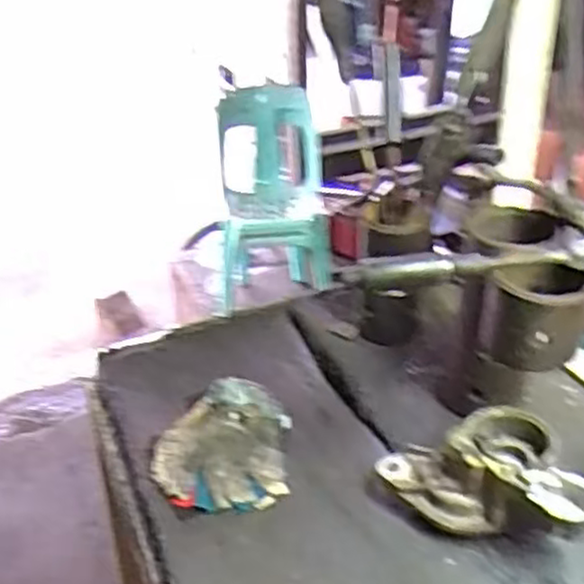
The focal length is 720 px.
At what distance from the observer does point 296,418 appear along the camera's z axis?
0.867 m

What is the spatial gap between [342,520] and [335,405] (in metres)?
0.193

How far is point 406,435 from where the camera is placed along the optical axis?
814mm

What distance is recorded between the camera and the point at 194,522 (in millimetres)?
725

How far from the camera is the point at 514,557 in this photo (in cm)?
66.8

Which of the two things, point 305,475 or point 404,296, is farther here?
point 404,296

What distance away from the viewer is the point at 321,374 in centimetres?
94.1

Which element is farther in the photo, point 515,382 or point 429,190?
point 429,190

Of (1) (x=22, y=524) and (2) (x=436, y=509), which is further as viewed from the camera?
(1) (x=22, y=524)

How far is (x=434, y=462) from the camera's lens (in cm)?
70.9

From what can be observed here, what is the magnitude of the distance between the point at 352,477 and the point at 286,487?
0.072 metres

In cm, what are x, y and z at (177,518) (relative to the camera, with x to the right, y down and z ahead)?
(-11.9, 23.6, 72.7)

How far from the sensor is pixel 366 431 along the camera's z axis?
2.743 feet

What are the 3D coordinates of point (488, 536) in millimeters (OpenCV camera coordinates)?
(188, 234, 681)

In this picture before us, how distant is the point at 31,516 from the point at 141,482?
120.5 cm

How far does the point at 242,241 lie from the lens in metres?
2.783

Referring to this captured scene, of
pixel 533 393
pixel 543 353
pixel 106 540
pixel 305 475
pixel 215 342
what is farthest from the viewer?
pixel 106 540

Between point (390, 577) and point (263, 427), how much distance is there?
231mm

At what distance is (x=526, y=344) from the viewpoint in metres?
0.653

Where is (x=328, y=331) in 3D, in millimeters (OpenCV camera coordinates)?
(49, 54, 968)

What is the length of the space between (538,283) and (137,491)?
1.528 ft

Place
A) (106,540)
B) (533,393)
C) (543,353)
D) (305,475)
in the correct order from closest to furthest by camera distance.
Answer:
(543,353)
(305,475)
(533,393)
(106,540)

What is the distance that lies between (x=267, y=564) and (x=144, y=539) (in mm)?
146
